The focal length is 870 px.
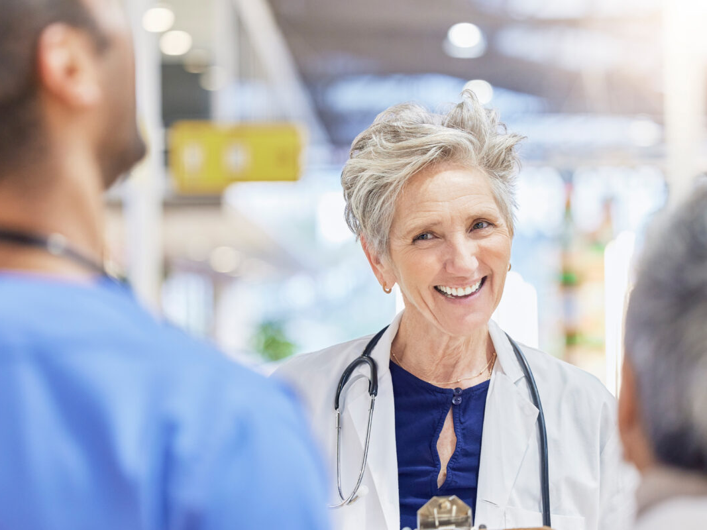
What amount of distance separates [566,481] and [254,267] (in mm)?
23797

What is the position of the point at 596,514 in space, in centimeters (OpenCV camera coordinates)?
(49, 51, 175)

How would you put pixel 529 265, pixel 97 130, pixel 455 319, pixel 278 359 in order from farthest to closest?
1. pixel 278 359
2. pixel 529 265
3. pixel 455 319
4. pixel 97 130

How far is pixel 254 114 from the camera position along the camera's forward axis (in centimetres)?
1287

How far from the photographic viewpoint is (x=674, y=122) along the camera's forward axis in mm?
5386

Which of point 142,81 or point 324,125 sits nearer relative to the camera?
point 142,81

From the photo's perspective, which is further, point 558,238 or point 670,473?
point 558,238

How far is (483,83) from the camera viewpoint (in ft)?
52.4

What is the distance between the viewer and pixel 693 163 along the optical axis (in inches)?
208

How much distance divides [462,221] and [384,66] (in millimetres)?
13697

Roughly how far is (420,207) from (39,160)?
3.94ft

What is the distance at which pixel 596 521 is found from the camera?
1.75 meters

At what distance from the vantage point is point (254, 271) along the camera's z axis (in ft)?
88.7

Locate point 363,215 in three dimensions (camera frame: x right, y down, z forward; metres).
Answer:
(0.02, -0.11, 1.98)

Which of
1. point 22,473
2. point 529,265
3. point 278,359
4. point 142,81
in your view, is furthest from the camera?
point 278,359

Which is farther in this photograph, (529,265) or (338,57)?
(338,57)

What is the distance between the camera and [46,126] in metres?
0.77

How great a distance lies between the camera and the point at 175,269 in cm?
2270

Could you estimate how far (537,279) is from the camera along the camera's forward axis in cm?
1020

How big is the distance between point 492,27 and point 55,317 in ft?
41.2

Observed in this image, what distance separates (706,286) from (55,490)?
1.98 feet

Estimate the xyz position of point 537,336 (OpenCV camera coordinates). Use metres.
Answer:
(1.63, 0.64, 7.66)

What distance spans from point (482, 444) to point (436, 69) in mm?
13877
